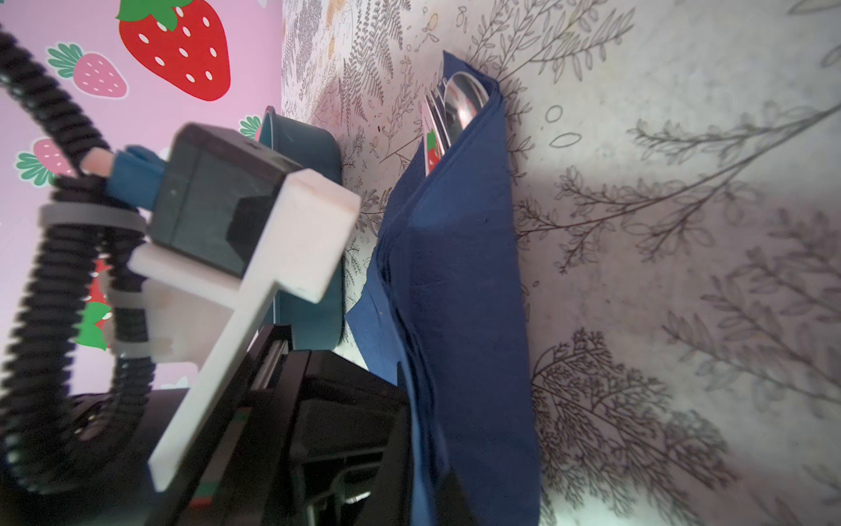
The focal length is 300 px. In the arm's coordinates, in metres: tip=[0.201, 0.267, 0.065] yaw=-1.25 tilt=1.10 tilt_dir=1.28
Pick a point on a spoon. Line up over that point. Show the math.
Spoon: at (465, 95)
Spot straight below the gripper: (507, 395)
Offset right in the picture ~ -0.018 m
Offset up in the picture ~ 0.125 m
Picture right, in the arm's axes = (cos(yaw), sin(yaw)) = (cos(-1.25), sin(-1.25)) = (0.315, -0.949)
Picture up, in the arm's axes = (-sin(yaw), cos(yaw)) = (0.949, 0.315)
Move = offset right * picture right + offset up * picture up = -0.018 * (0.315, -0.949) + 0.125 * (0.949, 0.315) = (0.113, 0.056) m
New position = tip + move = (0.201, 0.267) + (0.113, 0.056) = (0.314, 0.323) m
Distance to move = sqrt(0.113**2 + 0.056**2) = 0.126 m
Already lined up (within 0.02 m)? 0.126 >= 0.02, so no
